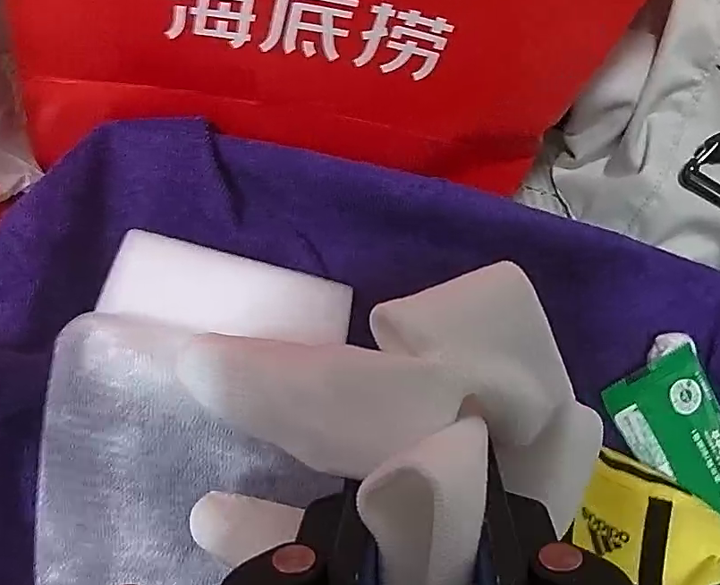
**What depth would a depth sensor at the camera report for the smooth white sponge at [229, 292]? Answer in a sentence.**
That's 17.0 cm.

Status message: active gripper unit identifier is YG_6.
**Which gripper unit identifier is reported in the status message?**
The reported gripper unit identifier is YG_6.

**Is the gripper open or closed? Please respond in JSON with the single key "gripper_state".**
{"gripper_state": "open"}

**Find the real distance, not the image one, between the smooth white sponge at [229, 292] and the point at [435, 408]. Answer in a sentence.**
They're about 9.6 cm apart.

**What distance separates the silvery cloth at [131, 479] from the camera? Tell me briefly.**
Depth: 13.2 cm.

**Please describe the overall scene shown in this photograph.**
Several items lie on or around a spread of fabric, including a smooth white block, a shiny silvery-grey piece of cloth, a green packet and an item bearing the adidas logo. A bag with large Chinese characters stands at the top of the view, beside some pale fabric. Off-white, finger-like pieces and dark parts with round copper-coloured details extend into the view from the bottom.

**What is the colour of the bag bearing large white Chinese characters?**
Bright red

